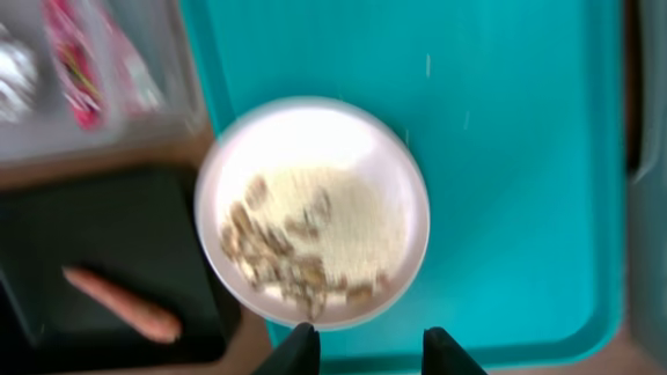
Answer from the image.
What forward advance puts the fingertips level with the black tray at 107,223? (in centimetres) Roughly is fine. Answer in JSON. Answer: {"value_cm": 24}
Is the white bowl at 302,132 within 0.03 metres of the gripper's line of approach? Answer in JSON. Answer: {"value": false}
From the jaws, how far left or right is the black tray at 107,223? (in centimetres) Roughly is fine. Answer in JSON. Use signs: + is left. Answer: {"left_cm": 25}
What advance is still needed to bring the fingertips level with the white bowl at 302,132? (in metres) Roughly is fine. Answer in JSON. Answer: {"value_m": 0.22}
